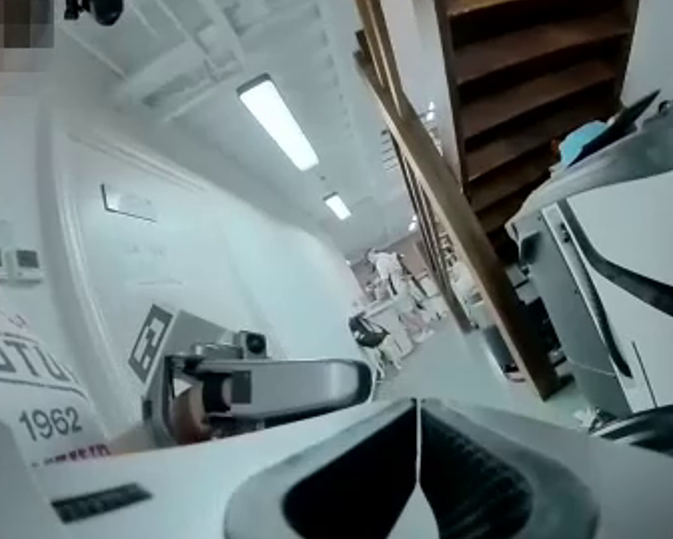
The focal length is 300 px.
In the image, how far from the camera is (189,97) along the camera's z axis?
1.475 metres

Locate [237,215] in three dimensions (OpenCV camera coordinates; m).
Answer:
(-0.701, -0.367, 2.151)

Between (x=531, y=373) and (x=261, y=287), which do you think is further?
(x=261, y=287)

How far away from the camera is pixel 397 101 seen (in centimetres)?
146.8

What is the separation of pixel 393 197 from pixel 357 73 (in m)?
2.306

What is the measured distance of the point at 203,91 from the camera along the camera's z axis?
1463mm

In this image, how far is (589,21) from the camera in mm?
855

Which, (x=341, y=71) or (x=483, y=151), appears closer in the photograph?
(x=483, y=151)

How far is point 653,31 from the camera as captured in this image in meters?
0.690

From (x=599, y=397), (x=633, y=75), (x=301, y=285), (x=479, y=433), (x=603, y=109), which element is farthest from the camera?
(x=301, y=285)

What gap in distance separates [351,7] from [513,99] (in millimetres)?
966

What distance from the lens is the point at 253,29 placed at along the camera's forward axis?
1211 millimetres

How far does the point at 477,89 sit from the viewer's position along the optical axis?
108.5 cm

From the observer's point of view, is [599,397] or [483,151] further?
[483,151]

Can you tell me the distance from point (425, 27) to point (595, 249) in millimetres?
979

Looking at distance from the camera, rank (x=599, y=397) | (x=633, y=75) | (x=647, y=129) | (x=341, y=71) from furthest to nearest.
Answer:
(x=341, y=71) > (x=633, y=75) > (x=599, y=397) > (x=647, y=129)

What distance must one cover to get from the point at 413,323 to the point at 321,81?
3.005 m

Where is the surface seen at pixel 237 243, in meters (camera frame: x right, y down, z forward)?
(-0.638, -0.160, 1.986)

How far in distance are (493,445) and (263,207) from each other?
2.821 m

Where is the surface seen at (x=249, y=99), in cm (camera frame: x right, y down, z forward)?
(-50.5, -89.0, 152.5)

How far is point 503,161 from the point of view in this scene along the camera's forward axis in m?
1.367

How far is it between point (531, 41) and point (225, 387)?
1582mm

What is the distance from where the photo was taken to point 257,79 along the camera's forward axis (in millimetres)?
1450
